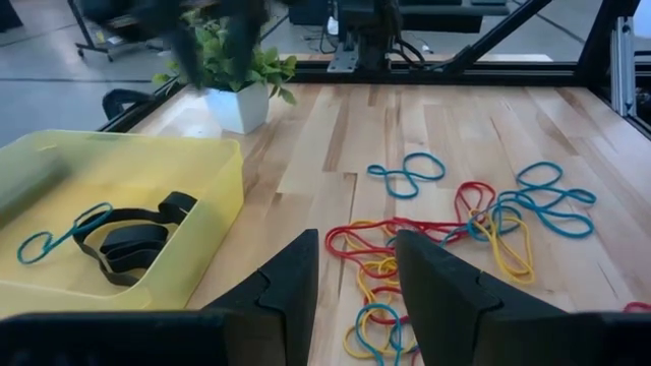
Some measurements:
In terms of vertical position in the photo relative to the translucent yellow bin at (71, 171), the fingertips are further down.
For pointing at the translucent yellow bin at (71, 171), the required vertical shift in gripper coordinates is down.
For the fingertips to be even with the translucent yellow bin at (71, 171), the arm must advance 27.5 centimeters.
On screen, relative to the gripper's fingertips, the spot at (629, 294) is lower.
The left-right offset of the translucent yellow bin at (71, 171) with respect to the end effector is 31.9 centimeters left.
